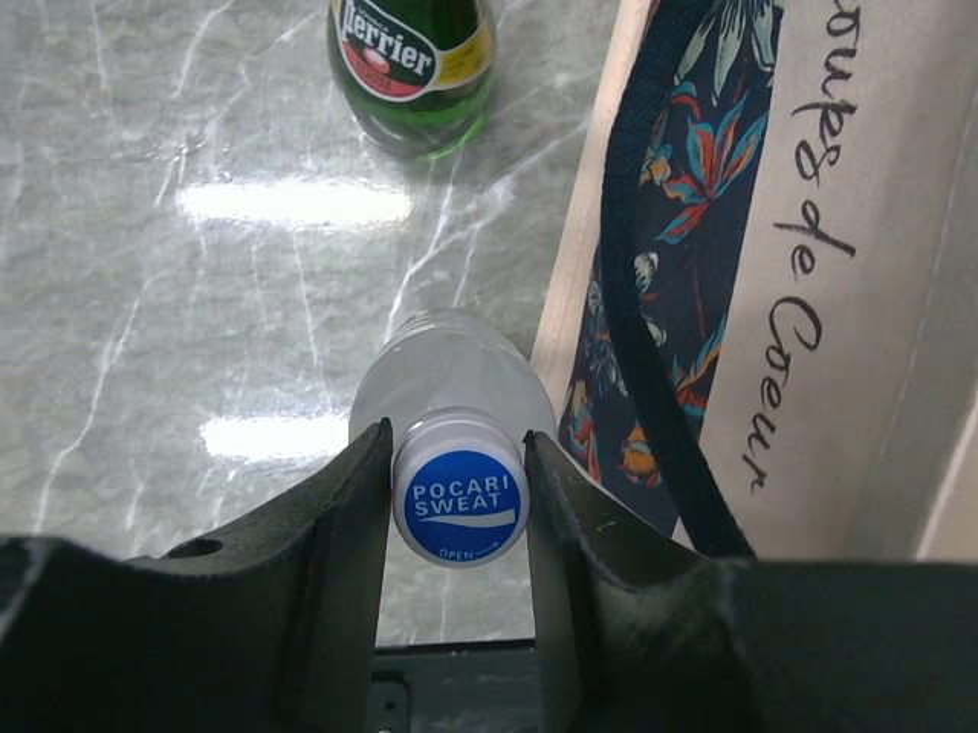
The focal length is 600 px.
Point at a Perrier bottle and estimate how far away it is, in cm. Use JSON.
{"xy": [408, 60], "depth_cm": 19.3}
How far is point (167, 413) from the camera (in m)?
0.320
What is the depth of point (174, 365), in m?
0.317
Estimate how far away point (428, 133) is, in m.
0.246
